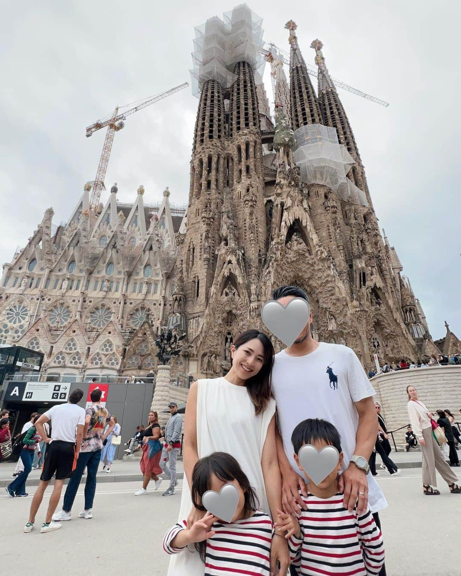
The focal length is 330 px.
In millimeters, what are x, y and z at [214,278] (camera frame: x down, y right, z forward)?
(-644, -1094, 23312)

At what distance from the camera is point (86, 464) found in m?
3.89

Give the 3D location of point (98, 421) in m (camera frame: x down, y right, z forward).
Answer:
(1.62, -1.60, 4.04)

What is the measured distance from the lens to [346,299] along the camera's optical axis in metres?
22.6

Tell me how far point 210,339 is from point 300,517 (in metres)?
20.3

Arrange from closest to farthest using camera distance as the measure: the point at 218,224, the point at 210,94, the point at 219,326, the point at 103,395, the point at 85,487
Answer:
1. the point at 85,487
2. the point at 103,395
3. the point at 219,326
4. the point at 218,224
5. the point at 210,94

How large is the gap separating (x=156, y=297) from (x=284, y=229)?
13690 millimetres

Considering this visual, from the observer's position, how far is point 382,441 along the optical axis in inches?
241

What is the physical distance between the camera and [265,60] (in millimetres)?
42594

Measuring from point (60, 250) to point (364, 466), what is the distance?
38.5 m

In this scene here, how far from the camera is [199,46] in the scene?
122 feet

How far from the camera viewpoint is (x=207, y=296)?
925 inches

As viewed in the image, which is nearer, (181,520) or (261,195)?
(181,520)

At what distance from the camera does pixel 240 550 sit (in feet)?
4.41

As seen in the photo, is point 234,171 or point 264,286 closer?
point 264,286

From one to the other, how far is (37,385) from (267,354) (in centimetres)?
1546

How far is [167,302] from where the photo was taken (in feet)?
101

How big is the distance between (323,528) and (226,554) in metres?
0.41

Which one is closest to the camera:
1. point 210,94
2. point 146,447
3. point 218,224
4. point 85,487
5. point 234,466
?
point 234,466

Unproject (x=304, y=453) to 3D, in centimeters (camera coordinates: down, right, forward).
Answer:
(67, 30, 135)

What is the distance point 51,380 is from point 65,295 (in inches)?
677

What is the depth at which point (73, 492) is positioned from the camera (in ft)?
12.0
